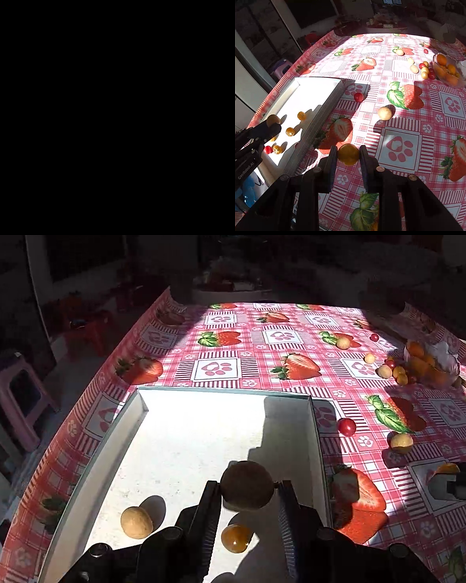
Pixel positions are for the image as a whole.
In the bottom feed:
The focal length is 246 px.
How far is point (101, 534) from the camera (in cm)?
16.9
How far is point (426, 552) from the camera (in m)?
0.157
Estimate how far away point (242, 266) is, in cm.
179.4
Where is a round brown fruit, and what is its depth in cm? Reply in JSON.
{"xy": [247, 485], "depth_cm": 11.0}
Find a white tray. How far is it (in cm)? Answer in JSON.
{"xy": [182, 440], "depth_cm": 25.6}
